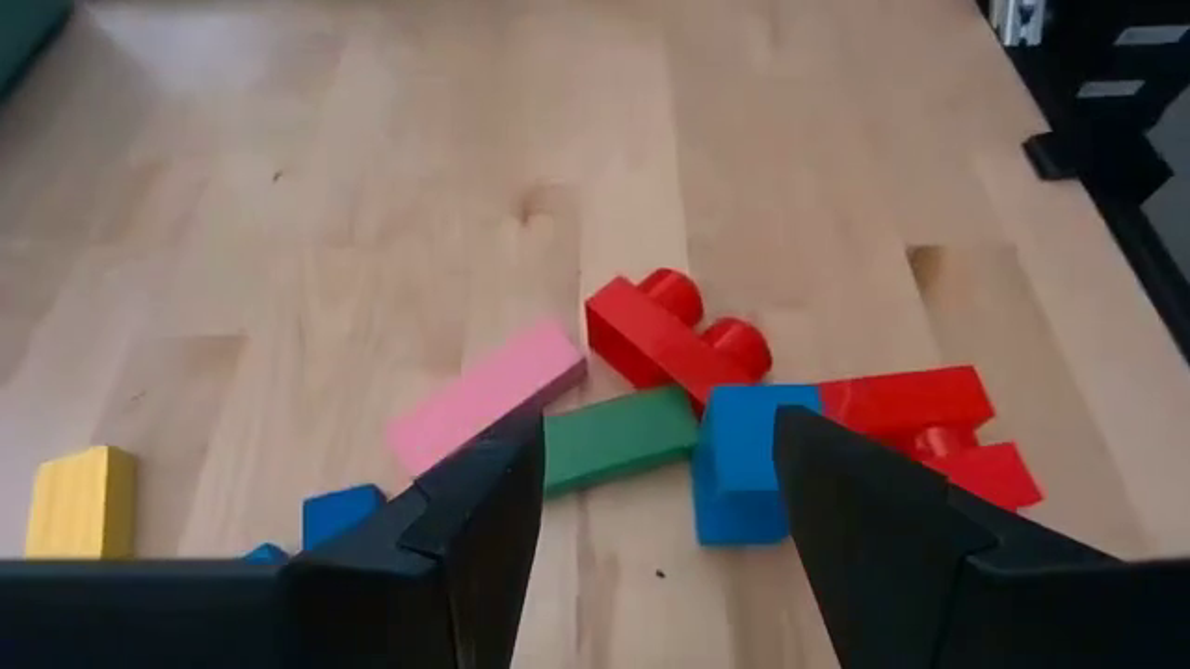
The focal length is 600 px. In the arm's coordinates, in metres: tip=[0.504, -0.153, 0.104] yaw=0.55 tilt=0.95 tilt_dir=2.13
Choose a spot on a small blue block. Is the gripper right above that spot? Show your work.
Small blue block: pixel (337, 510)
Where the gripper would land: (635, 582)
Gap right in the image ≈ -0.098 m
Gap up in the image ≈ 0.019 m
Image right, in the arm's axes = (cos(yaw), sin(yaw)) = (cos(0.55), sin(0.55)) = (0.853, 0.523)
Image up, in the arm's axes = (-sin(yaw), cos(yaw)) = (-0.523, 0.853)
Move = gap right × image right + gap up × image up = -0.098 × (0.853, 0.523) + 0.019 × (-0.523, 0.853) = (-0.094, -0.035) m
Goal = tip + move = (0.504, -0.153) + (-0.094, -0.035) = (0.410, -0.188) m
Distance to move = √((-0.094)² + (-0.035)²) = 0.100 m
Lined up (within 0.02 m)? 0.100 ≥ 0.02, so no
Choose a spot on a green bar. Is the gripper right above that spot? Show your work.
Green bar: pixel (629, 433)
Where the gripper would land: (635, 582)
Gap right in the image ≈ -0.001 m
Gap up in the image ≈ 0.044 m
Image right, in the arm's axes = (cos(yaw), sin(yaw)) = (cos(0.55), sin(0.55)) = (0.853, 0.523)
Image up, in the arm's axes = (-sin(yaw), cos(yaw)) = (-0.523, 0.853)
Move = gap right × image right + gap up × image up = -0.001 × (0.853, 0.523) + 0.044 × (-0.523, 0.853) = (-0.024, 0.037) m
Goal = tip + move = (0.504, -0.153) + (-0.024, 0.037) = (0.480, -0.116) m
Distance to move = √((-0.024)² + 0.037²) = 0.044 m
Lined up (within 0.02 m)? 0.044 ≥ 0.02, so no
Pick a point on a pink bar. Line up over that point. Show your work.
Pink bar: pixel (534, 368)
Where the gripper would land: (635, 582)
Gap right in the image ≈ -0.035 m
Gap up in the image ≈ 0.071 m
Image right, in the arm's axes = (cos(yaw), sin(yaw)) = (cos(0.55), sin(0.55)) = (0.853, 0.523)
Image up, in the arm's axes = (-sin(yaw), cos(yaw)) = (-0.523, 0.853)
Move = gap right × image right + gap up × image up = -0.035 × (0.853, 0.523) + 0.071 × (-0.523, 0.853) = (-0.067, 0.042) m
Goal = tip + move = (0.504, -0.153) + (-0.067, 0.042) = (0.437, -0.111) m
Distance to move = √((-0.067)² + 0.042²) = 0.079 m
Lined up to begin with (within 0.02 m)? 0.079 ≥ 0.02, so no
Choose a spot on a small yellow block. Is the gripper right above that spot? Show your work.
Small yellow block: pixel (84, 485)
Where the gripper would land: (635, 582)
Gap right in the image ≈ -0.189 m
Gap up in the image ≈ 0.028 m
Image right, in the arm's axes = (cos(yaw), sin(yaw)) = (cos(0.55), sin(0.55)) = (0.853, 0.523)
Image up, in the arm's axes = (-sin(yaw), cos(yaw)) = (-0.523, 0.853)
Move = gap right × image right + gap up × image up = -0.189 × (0.853, 0.523) + 0.028 × (-0.523, 0.853) = (-0.176, -0.075) m
Goal = tip + move = (0.504, -0.153) + (-0.176, -0.075) = (0.328, -0.228) m
Distance to move = √((-0.176)² + (-0.075)²) = 0.191 m
Lined up (within 0.02 m)? 0.191 ≥ 0.02, so no
